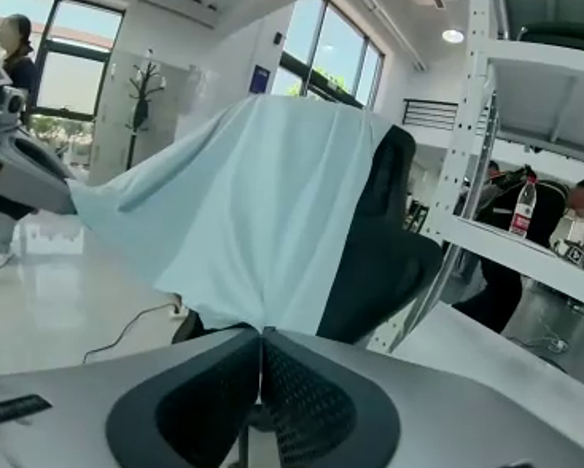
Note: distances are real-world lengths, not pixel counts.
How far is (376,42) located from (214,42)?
14.339 feet

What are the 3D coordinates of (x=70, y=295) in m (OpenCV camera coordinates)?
(-1.390, 0.434, 1.156)

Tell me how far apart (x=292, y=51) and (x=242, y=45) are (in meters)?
1.212

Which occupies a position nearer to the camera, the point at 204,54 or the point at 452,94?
the point at 204,54

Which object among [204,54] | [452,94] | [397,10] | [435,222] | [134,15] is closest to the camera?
[435,222]

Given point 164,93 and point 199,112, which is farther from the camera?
point 199,112

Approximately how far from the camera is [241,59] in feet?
9.753

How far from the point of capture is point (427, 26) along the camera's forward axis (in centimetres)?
424.0

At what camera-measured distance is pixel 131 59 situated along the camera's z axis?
5.772ft

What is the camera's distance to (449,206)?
18.91 inches

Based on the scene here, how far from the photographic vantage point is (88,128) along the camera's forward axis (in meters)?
2.230

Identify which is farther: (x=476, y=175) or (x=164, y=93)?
(x=164, y=93)

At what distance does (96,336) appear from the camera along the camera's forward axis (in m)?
0.987

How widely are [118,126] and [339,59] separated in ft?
15.341

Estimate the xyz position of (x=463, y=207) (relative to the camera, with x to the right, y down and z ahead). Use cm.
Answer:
(69.9, -9.2, 88.2)

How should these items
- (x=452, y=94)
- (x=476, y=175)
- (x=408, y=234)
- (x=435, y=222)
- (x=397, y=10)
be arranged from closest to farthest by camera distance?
(x=408, y=234) < (x=435, y=222) < (x=476, y=175) < (x=397, y=10) < (x=452, y=94)

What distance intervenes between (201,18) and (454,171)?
3.581 meters

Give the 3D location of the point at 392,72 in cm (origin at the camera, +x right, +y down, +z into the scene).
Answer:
(276.7, -416.8, 537.8)

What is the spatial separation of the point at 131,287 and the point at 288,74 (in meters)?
4.267

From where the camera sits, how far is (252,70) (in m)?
3.163

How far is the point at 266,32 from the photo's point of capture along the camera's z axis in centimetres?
302.0

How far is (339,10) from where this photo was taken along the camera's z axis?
389.7 centimetres

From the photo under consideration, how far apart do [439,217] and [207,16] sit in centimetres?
365.1
